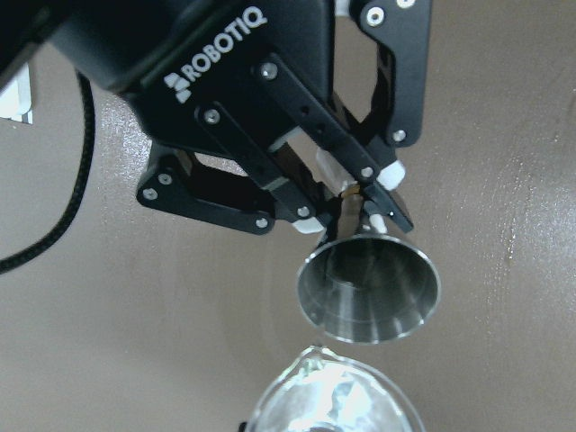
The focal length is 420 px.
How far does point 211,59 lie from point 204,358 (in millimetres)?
385

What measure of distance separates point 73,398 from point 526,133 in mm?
585

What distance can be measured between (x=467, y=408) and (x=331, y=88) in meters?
0.369

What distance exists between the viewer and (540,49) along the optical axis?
0.908 feet

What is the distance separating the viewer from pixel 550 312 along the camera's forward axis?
340 millimetres

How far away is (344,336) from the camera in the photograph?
150mm

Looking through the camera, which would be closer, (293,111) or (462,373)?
(293,111)

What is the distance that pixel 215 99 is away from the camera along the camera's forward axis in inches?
5.58

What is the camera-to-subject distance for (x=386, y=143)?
157 mm

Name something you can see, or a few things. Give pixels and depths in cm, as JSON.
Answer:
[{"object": "jigger", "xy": [368, 292], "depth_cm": 16.1}]

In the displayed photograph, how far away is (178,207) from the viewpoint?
6.71 inches

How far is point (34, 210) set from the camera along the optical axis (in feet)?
1.429

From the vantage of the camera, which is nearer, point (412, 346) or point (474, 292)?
point (474, 292)

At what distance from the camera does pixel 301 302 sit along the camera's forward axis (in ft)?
0.470

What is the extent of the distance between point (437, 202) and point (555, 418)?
0.772ft

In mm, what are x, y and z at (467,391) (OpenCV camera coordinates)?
(166, 164, 386)

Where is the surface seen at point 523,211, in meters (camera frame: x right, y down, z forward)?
(0.178, -0.003, 0.317)

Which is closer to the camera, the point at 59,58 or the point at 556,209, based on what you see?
the point at 556,209
